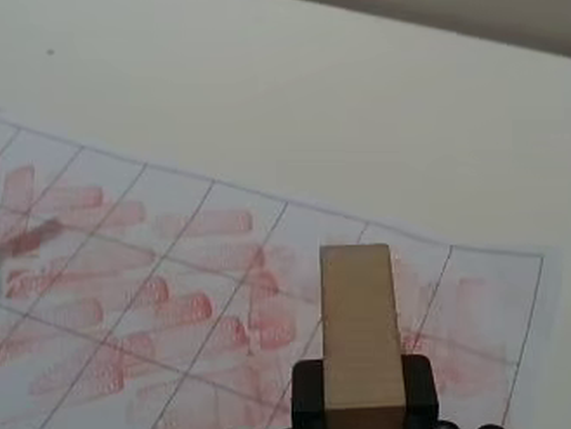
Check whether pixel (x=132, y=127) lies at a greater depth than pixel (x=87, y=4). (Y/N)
N

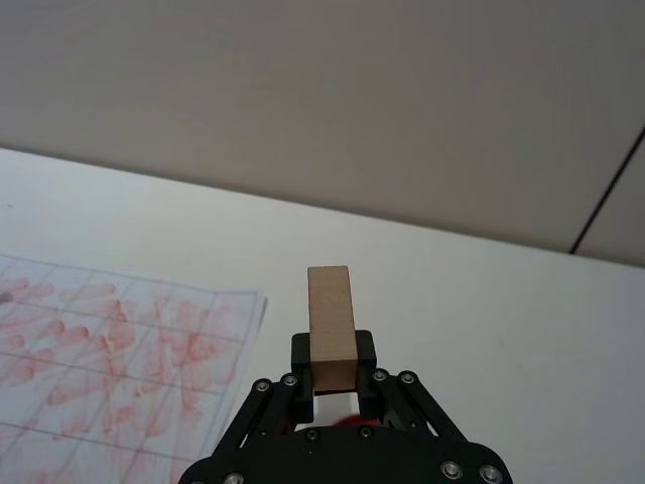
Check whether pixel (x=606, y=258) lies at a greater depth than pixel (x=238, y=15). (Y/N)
Y

